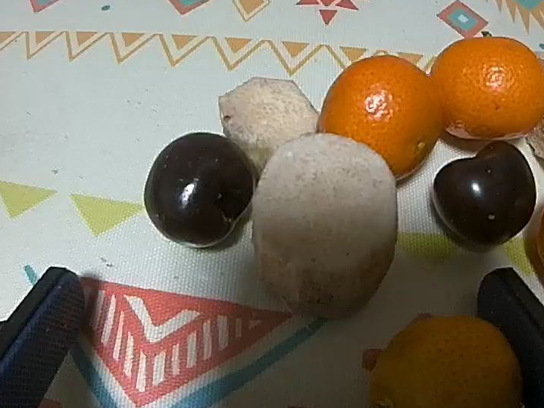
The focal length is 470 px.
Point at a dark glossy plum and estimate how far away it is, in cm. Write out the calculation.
Location: (199, 188)
Endpoints: (178, 243), (221, 135)
Apparent size = √((221 − 178)² + (243 − 135)²) = 116 px
True size ≈ 2.9 cm
Depth = focal length × true size ÷ apparent size = 470 × 2.9 ÷ 116 = 11.8 cm
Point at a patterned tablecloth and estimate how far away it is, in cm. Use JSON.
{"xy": [165, 2], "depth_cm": 18.4}
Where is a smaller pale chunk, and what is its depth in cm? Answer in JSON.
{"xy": [267, 116], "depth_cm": 12.4}
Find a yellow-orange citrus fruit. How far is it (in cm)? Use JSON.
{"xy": [445, 392], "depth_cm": 7.4}
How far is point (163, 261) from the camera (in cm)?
11.9
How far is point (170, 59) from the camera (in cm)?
16.4
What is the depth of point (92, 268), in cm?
11.7
